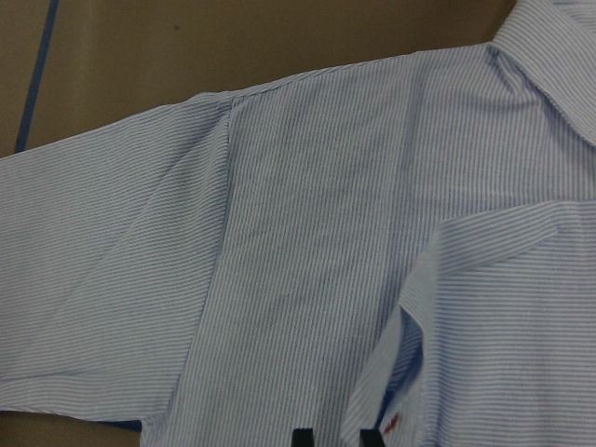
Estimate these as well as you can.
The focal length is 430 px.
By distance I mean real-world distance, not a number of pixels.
Query: Can you estimate how far the spot at pixel (x=549, y=361) is from the spot at pixel (x=405, y=30)?
Result: Roughly 223 mm.
Query: what depth is the spot at pixel (x=391, y=163) at
Result: The depth is 273 mm.
Query: At what distance from the camera does the spot at pixel (x=73, y=124) appear?
Result: The spot at pixel (x=73, y=124) sits about 334 mm away.
Query: Depth reading at the spot at pixel (x=549, y=361)?
Result: That's 231 mm.
Query: Please tell me the depth of the spot at pixel (x=405, y=30) as seen from the camera.
Result: About 291 mm from the camera.
Query: How far back from the lens is the spot at pixel (x=89, y=35)?
Result: It's roughly 347 mm from the lens.
Query: Find the depth of the spot at pixel (x=34, y=246).
Result: Roughly 317 mm from the viewpoint.
